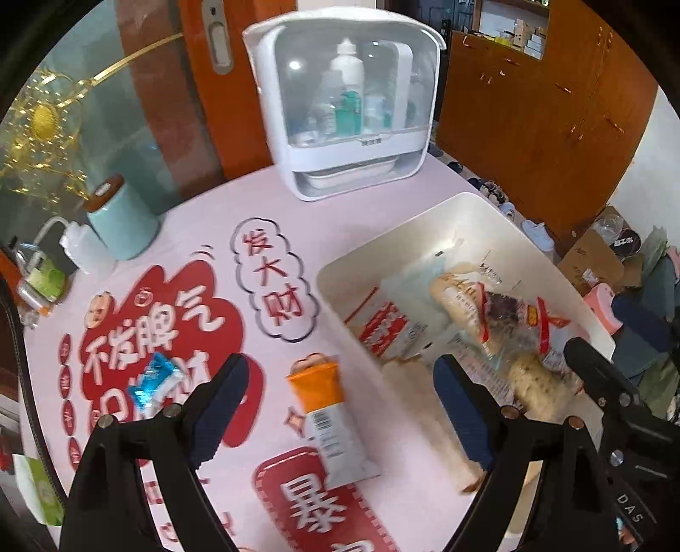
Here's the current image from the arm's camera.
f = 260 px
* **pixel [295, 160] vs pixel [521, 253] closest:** pixel [521, 253]
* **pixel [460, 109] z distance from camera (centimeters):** 141.8
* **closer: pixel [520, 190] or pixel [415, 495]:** pixel [415, 495]
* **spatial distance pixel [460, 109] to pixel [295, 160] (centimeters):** 183.5
